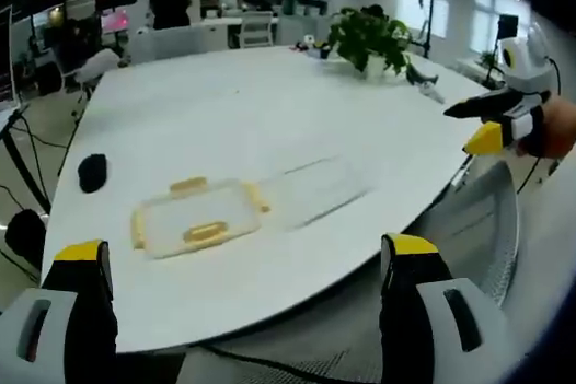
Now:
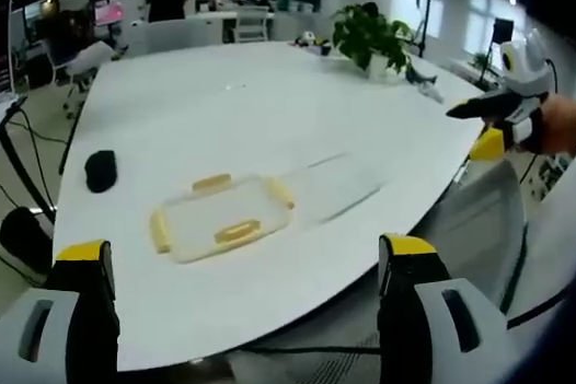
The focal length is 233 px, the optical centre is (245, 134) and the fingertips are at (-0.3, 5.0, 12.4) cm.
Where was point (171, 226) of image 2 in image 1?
[148, 225]
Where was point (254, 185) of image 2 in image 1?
[231, 189]
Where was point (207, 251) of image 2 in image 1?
[178, 249]
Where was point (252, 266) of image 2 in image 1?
[219, 266]
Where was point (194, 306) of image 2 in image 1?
[161, 300]
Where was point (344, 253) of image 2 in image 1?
[318, 258]
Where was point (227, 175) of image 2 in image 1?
[202, 178]
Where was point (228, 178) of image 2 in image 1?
[204, 182]
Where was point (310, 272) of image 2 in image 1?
[279, 276]
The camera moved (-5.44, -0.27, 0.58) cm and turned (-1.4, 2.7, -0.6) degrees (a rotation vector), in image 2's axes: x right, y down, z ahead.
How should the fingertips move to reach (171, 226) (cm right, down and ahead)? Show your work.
Match in image 1: (148, 225)
Lens distortion: too large to triangulate
Depth: about 29.6 cm
Right of the camera: about -10.4 cm
Down from the camera: about 12.9 cm
From the fingertips = (right, down, depth) - fingertips = (-10.4, 12.9, 29.6) - (-0.3, 5.0, 12.4) = (-10.1, 7.9, 17.2) cm
Is that point where the fingertips would close? no
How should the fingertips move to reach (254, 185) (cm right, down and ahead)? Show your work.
Match in image 1: (231, 189)
Lens distortion: small
Corrected for the turn = (231, 189) rotated by (1.4, -2.7, 0.6) degrees = (220, 183)
Disparity in x = 220 - 254 = -34 px
Pixels from centre = 220 - 245 = -25 px
Depth = (focal length * move right - pixels from centre * move ahead) / disparity = (233 * (-5.44) - (-25) * 0.58) / (-34) = (-1267.52 - (-14.5)) / (-34) = -1253.02 / (-34) = 36.9 cm
Right of the camera: about 1.4 cm
Down from the camera: about 8.3 cm
From the fingertips = (right, down, depth) - fingertips = (1.4, 8.3, 36.9) - (-0.3, 5.0, 12.4) = (1.7, 3.3, 24.5) cm
Is that point where the fingertips would close? no
